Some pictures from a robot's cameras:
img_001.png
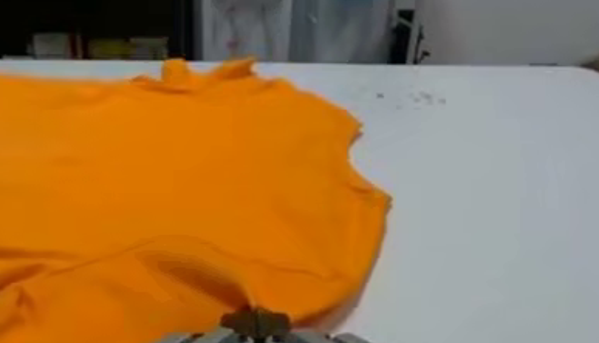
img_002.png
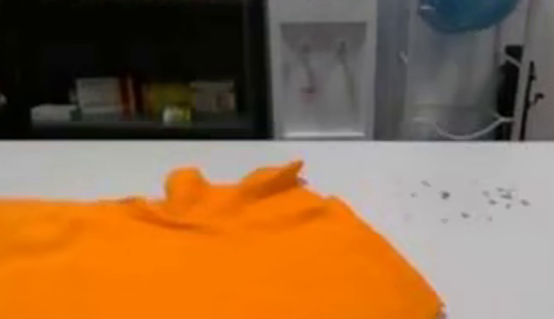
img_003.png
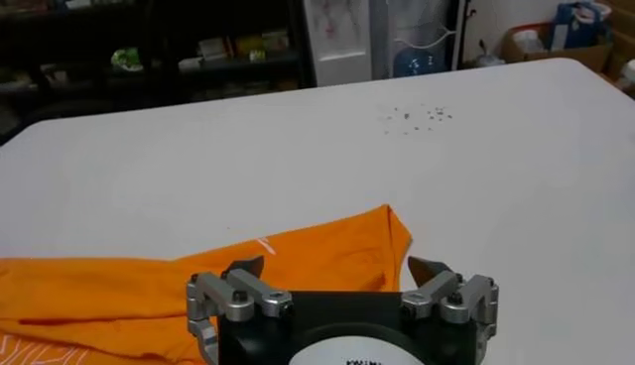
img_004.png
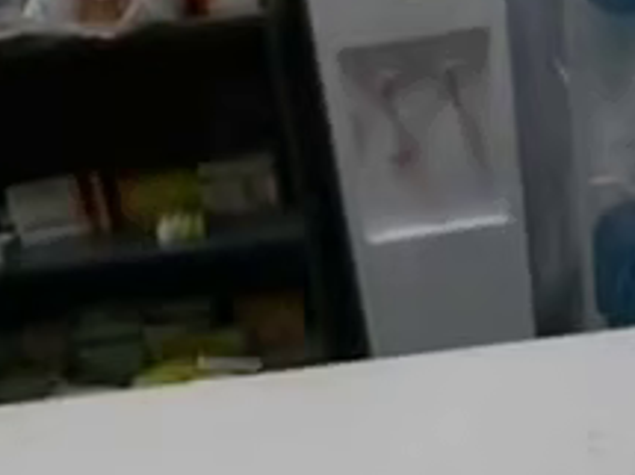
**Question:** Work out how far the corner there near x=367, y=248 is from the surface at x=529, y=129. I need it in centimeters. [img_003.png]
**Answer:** Around 32.3 centimeters.

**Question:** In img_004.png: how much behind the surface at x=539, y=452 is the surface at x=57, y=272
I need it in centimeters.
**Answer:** It's 137.0 centimeters deeper.

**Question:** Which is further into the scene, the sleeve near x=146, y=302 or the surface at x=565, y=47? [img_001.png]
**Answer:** The more distant is the surface at x=565, y=47.

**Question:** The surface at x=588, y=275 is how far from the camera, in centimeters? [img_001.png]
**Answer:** Roughly 33.1 centimeters.

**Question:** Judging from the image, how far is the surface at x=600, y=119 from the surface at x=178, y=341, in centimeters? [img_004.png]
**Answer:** Approximately 95.9 centimeters.

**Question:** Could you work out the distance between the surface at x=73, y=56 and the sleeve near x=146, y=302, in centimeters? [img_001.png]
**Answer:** They're about 191.6 centimeters apart.

